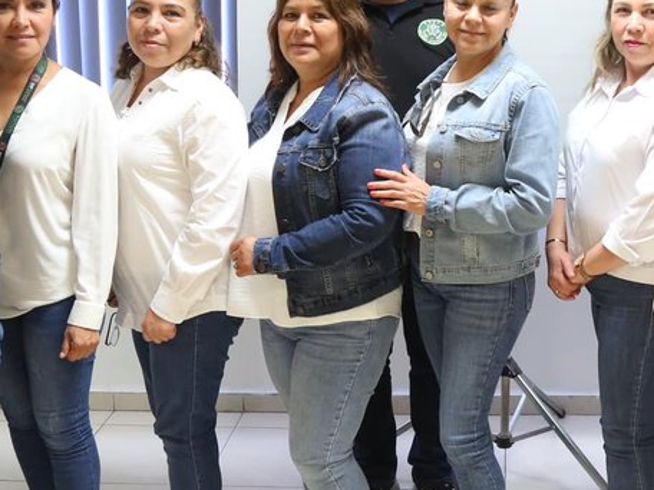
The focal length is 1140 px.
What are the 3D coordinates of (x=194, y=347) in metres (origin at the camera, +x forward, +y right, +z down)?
(2.58, -0.28, 0.22)

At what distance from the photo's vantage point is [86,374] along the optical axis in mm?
2660

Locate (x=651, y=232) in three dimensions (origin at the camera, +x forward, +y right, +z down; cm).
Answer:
(227, 67, -2)

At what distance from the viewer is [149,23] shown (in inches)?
99.6

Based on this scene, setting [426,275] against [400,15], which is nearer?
[426,275]

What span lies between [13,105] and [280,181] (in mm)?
588

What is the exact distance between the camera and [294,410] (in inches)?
99.8

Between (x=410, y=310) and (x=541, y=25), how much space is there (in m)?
1.19

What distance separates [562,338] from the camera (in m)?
3.89

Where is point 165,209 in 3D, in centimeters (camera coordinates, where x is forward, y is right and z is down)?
(255, -34, -8)

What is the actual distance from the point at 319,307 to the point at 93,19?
6.29ft

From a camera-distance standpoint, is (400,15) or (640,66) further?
(400,15)

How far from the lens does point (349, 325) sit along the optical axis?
244 centimetres

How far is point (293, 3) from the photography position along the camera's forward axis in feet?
7.86

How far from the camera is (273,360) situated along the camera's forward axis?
2585 mm

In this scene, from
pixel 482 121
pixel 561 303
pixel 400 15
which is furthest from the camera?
pixel 561 303

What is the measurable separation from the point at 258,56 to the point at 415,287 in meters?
1.33

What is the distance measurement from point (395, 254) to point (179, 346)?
0.52 m

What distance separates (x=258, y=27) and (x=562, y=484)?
1673 mm

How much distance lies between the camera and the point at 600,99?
2.45 meters

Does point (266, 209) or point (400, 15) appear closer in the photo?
point (266, 209)

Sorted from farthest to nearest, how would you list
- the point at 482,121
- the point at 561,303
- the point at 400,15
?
the point at 561,303, the point at 400,15, the point at 482,121

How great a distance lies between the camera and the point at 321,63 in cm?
242
